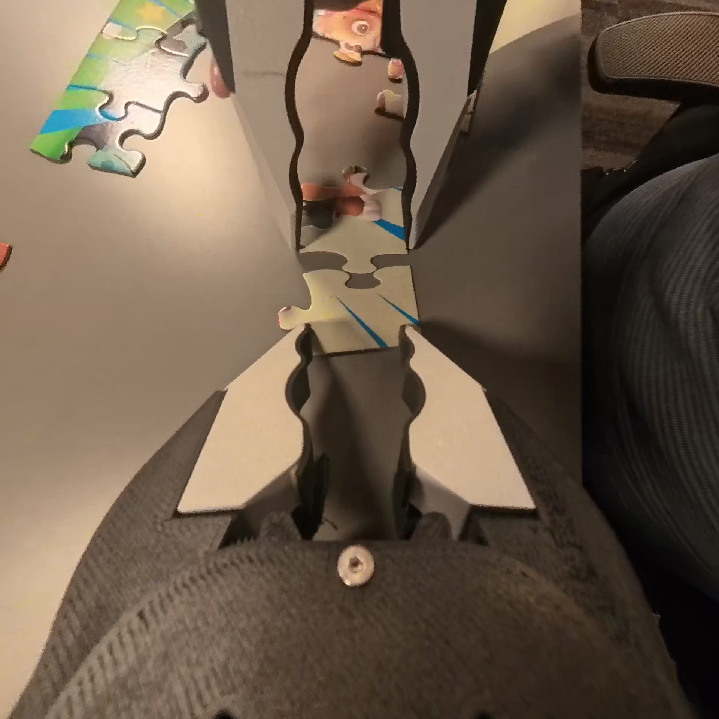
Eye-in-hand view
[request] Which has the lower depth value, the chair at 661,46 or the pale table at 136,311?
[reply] the pale table
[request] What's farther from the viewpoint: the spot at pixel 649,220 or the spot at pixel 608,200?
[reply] the spot at pixel 608,200
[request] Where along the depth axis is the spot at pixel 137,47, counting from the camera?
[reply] 7.3 in
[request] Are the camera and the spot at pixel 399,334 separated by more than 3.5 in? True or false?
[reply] true
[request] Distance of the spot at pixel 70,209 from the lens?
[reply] 6.3 in
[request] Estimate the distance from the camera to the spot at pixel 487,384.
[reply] 6.0 in
